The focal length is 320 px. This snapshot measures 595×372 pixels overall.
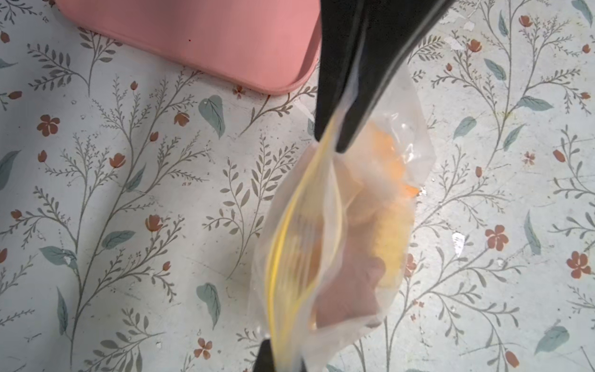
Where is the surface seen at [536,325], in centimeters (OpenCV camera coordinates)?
(16.9, 9.3, 24.1)

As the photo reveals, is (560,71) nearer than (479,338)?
No

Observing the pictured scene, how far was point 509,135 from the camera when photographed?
269mm

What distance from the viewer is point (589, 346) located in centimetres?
24.2

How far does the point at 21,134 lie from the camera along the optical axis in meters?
0.224

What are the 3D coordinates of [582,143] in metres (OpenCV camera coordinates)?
(0.232, -0.033, 0.274)

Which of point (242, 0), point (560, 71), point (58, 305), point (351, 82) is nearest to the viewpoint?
point (351, 82)

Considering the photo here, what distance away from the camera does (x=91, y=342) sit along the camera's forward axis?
20.5cm

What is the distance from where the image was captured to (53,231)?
8.45 inches

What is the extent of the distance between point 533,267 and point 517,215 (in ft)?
0.121

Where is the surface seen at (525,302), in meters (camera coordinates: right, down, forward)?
(0.163, 0.078, 0.243)

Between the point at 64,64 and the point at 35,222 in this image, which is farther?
the point at 64,64

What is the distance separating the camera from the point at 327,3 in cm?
8.4

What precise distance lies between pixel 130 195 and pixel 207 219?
0.193 feet

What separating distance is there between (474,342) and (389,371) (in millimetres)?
63

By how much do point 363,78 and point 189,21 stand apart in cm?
22.0

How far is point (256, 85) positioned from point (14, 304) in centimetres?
22.1

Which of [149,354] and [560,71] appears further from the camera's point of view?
[560,71]

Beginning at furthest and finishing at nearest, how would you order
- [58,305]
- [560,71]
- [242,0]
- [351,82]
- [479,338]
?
[560,71]
[242,0]
[479,338]
[58,305]
[351,82]

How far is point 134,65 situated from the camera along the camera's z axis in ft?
0.804

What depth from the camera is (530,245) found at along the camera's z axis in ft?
0.827

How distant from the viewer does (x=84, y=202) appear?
0.724 ft

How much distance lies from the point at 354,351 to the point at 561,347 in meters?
0.148
